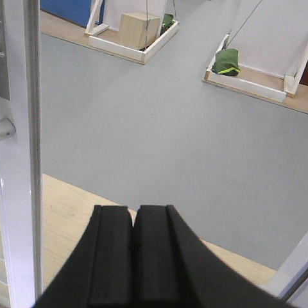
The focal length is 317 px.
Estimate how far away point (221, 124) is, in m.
2.114
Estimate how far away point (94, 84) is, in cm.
226.8
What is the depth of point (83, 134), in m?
1.776
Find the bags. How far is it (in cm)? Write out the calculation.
Location: (225, 62)
Edge pixels: (214, 62), (238, 62)
Apparent size = 238 − 214 = 24 px
Real size ≈ 19.3 cm
Distance from the camera = focal length × real size / apparent size = 317 × 19.3 / 24 = 254.9 cm
